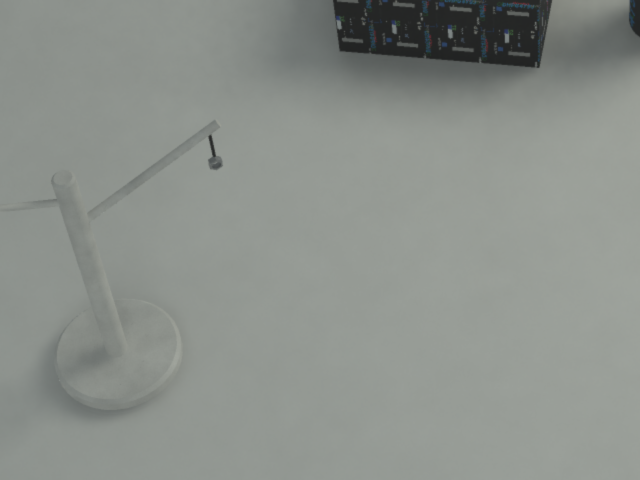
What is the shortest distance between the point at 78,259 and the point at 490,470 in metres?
0.349

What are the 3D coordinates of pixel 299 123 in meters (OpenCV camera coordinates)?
(-0.018, -0.102, 1.696)

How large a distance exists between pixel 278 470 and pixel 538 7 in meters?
0.469

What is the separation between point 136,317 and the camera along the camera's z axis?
1564 millimetres

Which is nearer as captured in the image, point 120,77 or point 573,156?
point 573,156

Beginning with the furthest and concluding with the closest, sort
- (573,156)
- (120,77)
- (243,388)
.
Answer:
(120,77)
(573,156)
(243,388)

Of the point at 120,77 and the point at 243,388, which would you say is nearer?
the point at 243,388

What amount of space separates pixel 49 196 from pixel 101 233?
0.066 metres

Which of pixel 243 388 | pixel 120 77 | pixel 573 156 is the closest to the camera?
pixel 243 388

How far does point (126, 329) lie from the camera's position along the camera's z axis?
1558 millimetres

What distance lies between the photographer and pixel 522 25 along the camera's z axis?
1.670 meters

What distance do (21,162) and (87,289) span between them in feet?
0.864

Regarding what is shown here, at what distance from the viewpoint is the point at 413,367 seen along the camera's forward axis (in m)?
1.524

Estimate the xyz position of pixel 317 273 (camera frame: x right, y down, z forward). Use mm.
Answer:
(-2, 28, 1591)

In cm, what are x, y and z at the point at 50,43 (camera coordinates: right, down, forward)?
(-25.0, -18.2, 178.8)

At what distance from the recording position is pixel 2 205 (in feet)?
4.527

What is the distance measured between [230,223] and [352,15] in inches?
8.79

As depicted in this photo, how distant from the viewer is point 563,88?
1691mm

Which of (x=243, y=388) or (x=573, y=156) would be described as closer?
(x=243, y=388)

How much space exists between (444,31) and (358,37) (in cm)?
8.0

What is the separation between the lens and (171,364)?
153.2cm

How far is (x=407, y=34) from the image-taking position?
1709 mm

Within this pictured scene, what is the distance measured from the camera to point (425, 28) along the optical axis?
1698 millimetres
